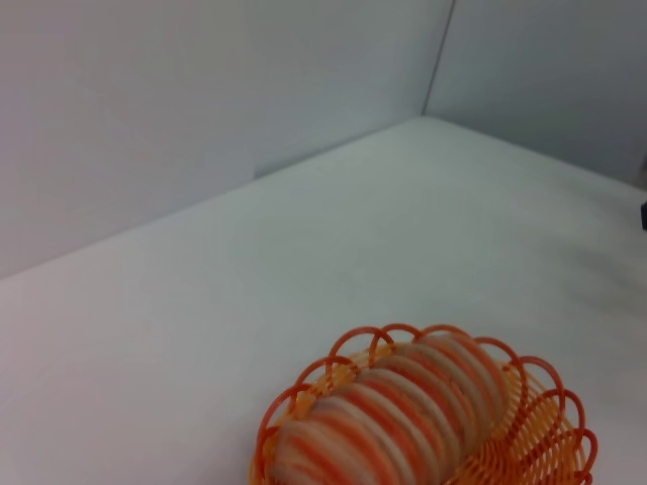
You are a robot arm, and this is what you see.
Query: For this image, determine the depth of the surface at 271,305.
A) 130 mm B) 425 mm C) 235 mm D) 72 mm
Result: B
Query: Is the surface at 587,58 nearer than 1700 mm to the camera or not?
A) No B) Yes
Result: B
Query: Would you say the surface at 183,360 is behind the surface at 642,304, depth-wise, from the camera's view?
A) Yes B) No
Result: B
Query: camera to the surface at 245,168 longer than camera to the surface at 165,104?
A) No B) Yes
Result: B
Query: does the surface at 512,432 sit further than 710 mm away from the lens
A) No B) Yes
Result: A
